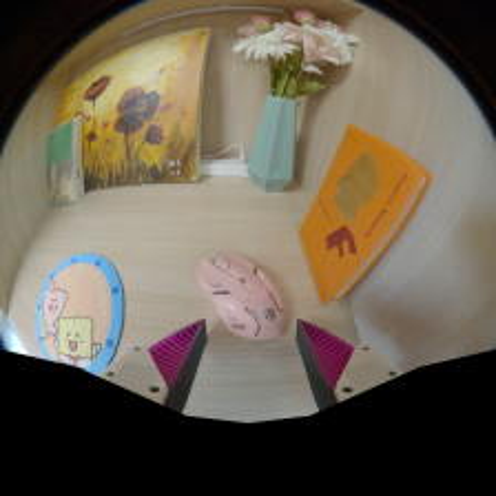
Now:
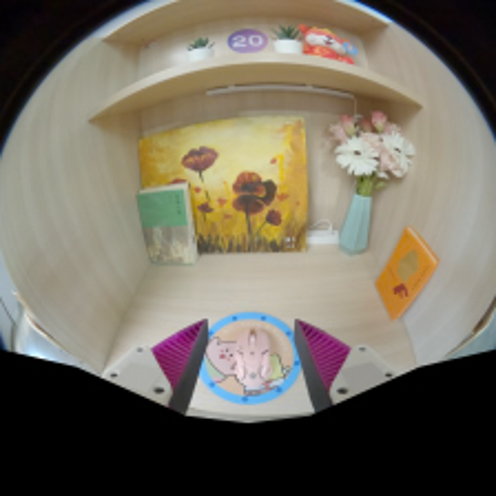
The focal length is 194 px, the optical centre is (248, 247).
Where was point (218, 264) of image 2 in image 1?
[94, 200]
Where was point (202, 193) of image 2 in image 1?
[91, 121]
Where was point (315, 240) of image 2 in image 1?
[218, 170]
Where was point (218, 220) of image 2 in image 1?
[100, 147]
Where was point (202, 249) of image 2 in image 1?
[88, 184]
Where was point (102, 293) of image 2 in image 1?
out of view
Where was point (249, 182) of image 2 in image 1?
[132, 98]
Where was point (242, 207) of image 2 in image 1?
[122, 127]
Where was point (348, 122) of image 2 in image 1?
[261, 20]
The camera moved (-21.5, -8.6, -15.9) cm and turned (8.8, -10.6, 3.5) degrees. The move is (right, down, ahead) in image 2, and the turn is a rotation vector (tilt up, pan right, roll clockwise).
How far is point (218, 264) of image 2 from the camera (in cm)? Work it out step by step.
In image 1: (94, 200)
Lens distortion: too large to triangulate
Depth ≈ 57.7 cm
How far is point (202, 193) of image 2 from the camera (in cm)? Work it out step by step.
In image 1: (91, 121)
Lens distortion: too large to triangulate
Depth ≈ 53.2 cm
